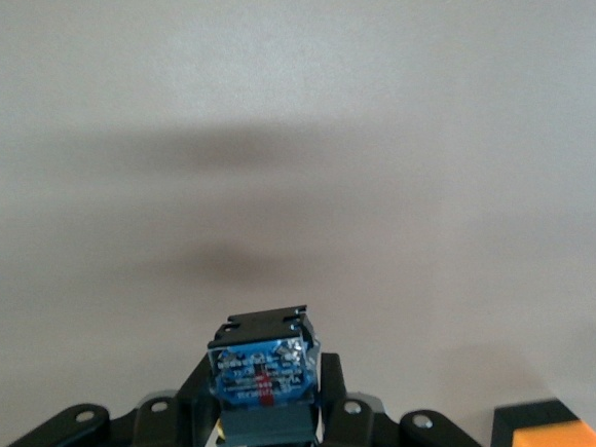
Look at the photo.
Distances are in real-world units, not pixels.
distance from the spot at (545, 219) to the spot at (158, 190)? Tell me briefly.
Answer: About 32.0 cm, straight-line.
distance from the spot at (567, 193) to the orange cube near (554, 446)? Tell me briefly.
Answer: About 22.6 cm, straight-line.
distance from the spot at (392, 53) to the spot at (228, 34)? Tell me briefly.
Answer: About 11.6 cm, straight-line.
